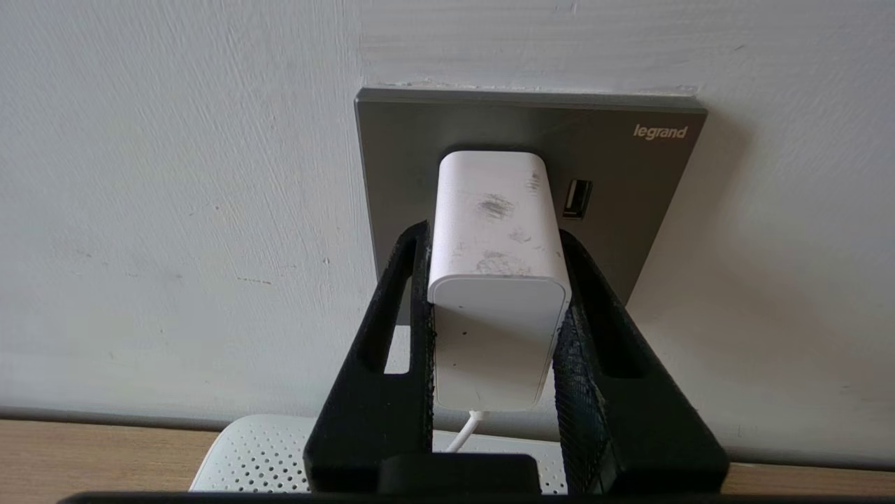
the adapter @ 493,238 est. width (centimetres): 3
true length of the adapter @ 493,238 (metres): 0.07
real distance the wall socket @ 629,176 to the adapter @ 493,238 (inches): 2
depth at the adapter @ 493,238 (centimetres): 10
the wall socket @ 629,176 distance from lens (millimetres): 120
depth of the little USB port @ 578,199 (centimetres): 13
